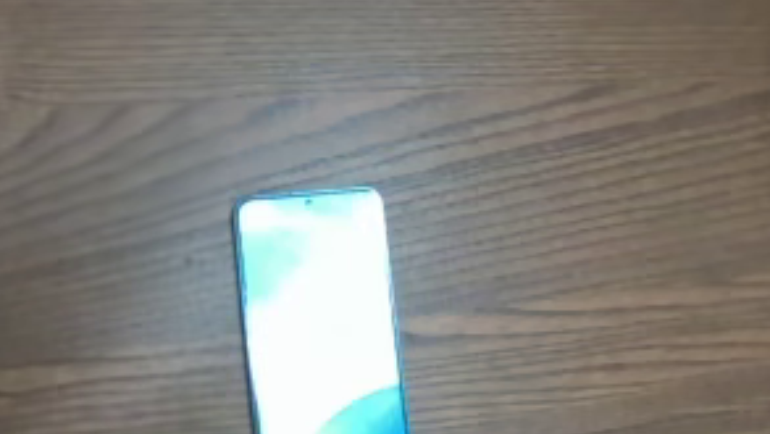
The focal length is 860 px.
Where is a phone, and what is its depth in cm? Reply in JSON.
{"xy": [321, 327], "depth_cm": 42.4}
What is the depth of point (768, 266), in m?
0.508
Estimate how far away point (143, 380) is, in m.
0.407
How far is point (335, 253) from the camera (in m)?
0.432
